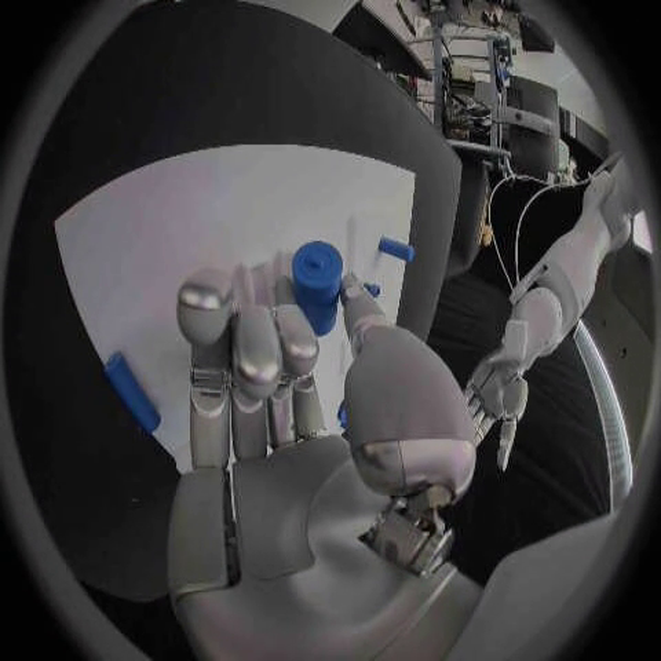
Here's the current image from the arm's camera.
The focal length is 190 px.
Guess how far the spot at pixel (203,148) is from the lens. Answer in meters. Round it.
0.07 m

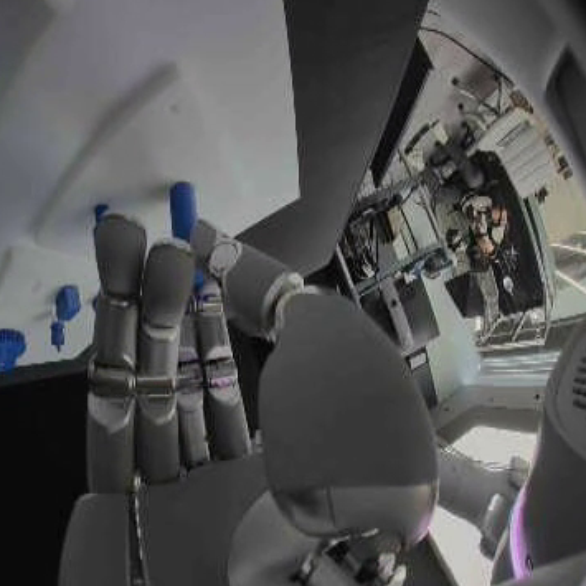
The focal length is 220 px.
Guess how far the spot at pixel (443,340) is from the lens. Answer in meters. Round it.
3.06 m

